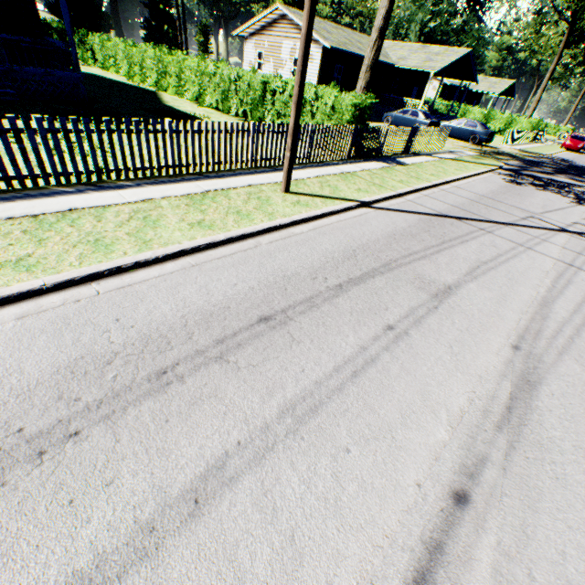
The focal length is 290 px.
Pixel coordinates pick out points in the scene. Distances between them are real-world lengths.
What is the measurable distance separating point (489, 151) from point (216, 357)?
26.9 m

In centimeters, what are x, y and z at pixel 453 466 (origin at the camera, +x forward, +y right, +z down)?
(271, 150, 162)

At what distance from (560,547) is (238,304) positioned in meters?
3.85

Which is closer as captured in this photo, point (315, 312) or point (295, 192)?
point (315, 312)

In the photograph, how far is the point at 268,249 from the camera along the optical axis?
17.8 ft

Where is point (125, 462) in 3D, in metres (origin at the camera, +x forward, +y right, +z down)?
(2.35, -1.34, 1.36)

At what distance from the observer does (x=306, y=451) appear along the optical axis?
2631mm

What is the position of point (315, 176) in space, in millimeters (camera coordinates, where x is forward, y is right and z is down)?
(9320, 743, -3684)

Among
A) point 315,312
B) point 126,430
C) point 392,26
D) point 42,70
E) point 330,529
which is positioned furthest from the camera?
point 392,26

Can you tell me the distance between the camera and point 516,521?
2426 millimetres

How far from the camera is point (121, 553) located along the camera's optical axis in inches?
76.0

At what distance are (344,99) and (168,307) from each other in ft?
37.8

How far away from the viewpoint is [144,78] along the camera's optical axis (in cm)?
2142

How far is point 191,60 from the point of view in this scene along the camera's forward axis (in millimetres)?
17609

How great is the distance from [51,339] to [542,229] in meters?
11.9

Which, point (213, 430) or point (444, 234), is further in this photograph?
point (444, 234)

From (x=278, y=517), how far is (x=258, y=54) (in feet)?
117

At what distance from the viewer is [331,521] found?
88.3 inches

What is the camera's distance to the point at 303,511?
2.27 meters

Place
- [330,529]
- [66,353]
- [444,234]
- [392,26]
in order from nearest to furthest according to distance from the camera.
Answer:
[330,529], [66,353], [444,234], [392,26]

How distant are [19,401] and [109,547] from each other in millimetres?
1560

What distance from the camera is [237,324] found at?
3.77 metres
